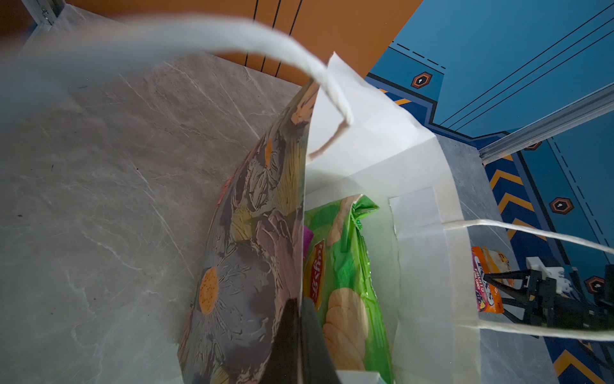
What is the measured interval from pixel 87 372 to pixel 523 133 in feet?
3.632

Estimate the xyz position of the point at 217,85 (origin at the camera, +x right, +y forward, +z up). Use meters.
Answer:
(-0.165, 0.432, 0.193)

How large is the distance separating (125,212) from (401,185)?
358 mm

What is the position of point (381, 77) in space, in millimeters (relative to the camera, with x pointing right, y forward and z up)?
(201, 524, 253)

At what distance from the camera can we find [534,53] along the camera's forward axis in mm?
469

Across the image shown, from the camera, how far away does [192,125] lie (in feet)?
1.255

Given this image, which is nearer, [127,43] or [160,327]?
[160,327]

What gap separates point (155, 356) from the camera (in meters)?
0.263

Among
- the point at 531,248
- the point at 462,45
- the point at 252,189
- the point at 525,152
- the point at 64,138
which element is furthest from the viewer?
the point at 525,152

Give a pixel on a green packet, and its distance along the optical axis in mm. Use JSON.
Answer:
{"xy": [345, 266], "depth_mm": 189}

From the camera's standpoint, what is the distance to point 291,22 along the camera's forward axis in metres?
0.418

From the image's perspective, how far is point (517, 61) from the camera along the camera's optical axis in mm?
486

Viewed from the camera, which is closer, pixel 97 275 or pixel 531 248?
pixel 97 275

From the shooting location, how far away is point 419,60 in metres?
0.485

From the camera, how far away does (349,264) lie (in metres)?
0.189

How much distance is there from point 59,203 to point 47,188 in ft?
0.079

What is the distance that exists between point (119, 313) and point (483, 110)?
0.907m

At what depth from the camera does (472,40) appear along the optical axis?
0.446 m
